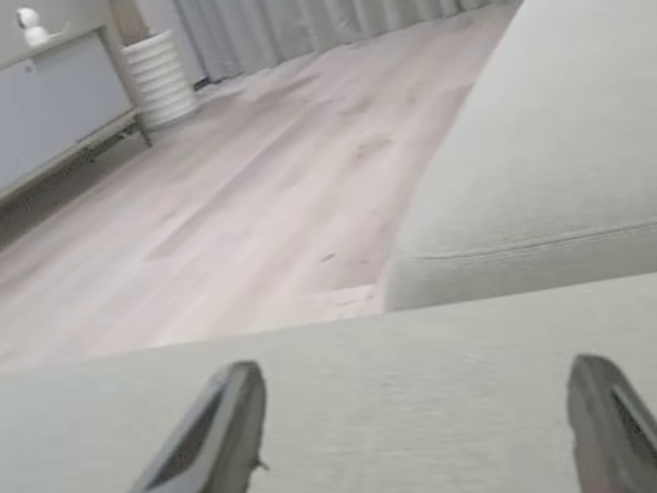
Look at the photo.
the surface at (354, 239) observed depth: 1564 mm.
the surface at (118, 132) depth estimate: 3134 mm.
distance from the surface at (535, 305) to the surface at (118, 132): 2945 mm.
the surface at (639, 282) → the surface at (555, 469) length: 156 mm.
the surface at (639, 282) vs the surface at (555, 469) farther: The surface at (639, 282).
the surface at (535, 305) depth (from camera): 376 mm.
camera range to the surface at (591, 257): 496 mm.
camera-to-surface at (412, 391) distance: 324 mm.
